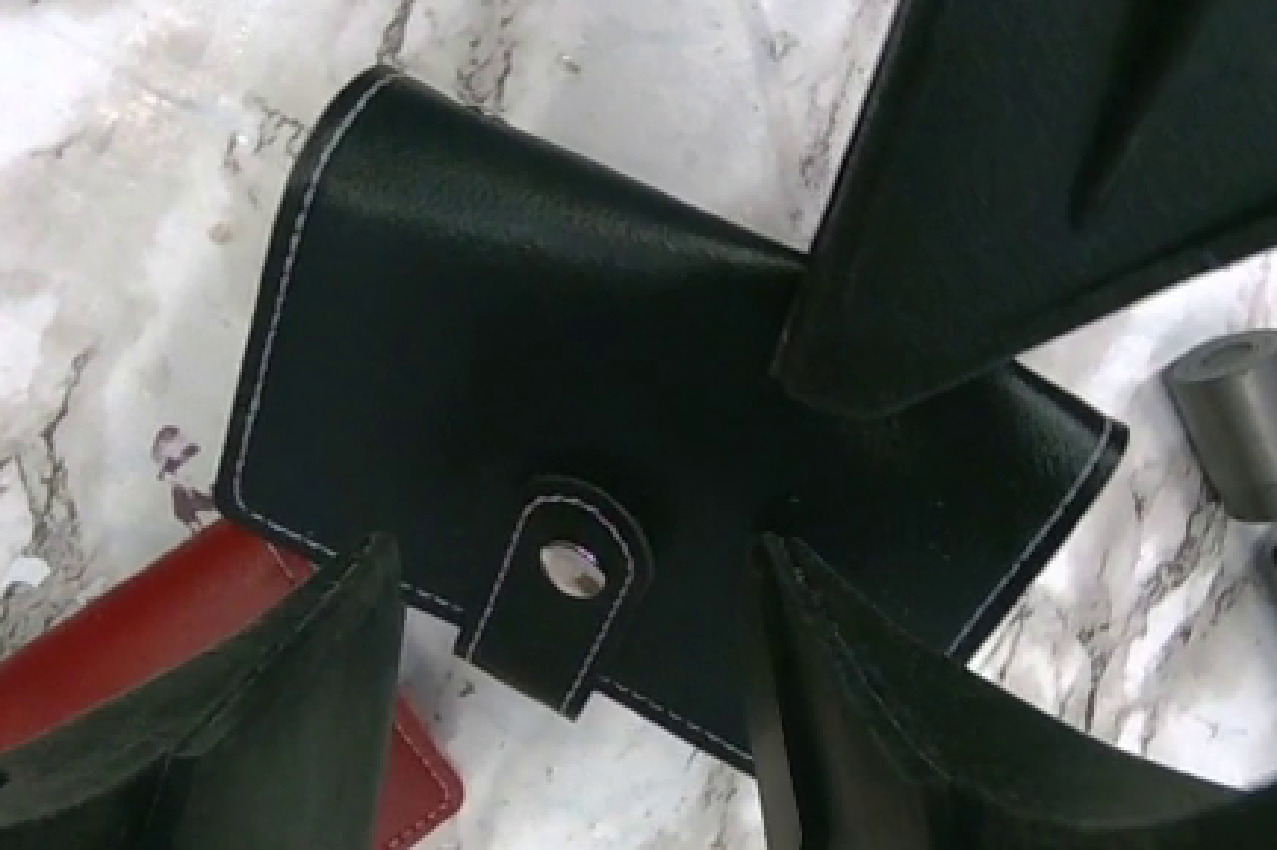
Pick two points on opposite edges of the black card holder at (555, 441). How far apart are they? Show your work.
Physical size: about 10.3 cm
Edges: (263, 269), (982, 638)
Size in pixels = sqrt((982 - 263)^2 + (638 - 269)^2) = 808 px
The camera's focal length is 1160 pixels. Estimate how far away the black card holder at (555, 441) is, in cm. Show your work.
Distance = focal length * physical size / size in pixels = 1160 * 10.3 / 808 = 14.8 cm
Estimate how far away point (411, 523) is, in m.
0.16
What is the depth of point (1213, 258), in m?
0.11
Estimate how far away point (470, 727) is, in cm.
24.8
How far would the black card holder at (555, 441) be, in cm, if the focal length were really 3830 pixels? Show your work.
Distance = focal length * physical size / size in pixels = 3830 * 10.3 / 808 = 48.8 cm
